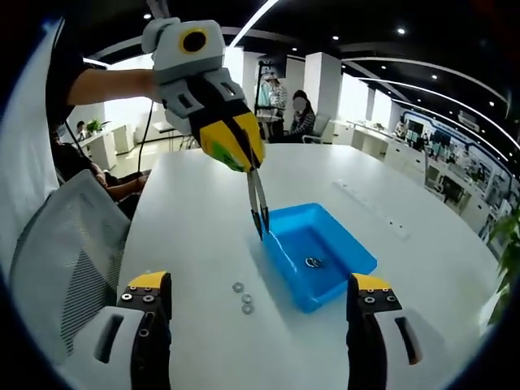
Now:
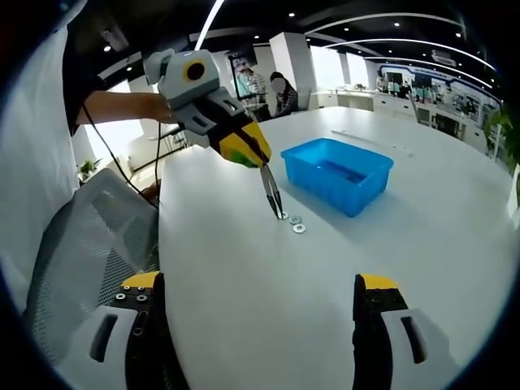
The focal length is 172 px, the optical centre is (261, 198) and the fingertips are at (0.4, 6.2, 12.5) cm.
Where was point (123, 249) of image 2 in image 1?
[91, 261]
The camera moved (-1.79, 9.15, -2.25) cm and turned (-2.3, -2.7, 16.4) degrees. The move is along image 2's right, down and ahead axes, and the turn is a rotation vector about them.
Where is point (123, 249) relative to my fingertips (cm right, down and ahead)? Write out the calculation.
Same point in image 1: (91, 261)
Lens distortion: too large to triangulate
Depth by eye: about 19.3 cm
Right of the camera: about -21.1 cm
Down from the camera: about 7.9 cm
Offset = (right, down, depth) - fingertips = (-21.1, 7.9, 19.3) - (0.4, 6.2, 12.5) = (-21.5, 1.7, 6.8) cm
Between the fingers? no
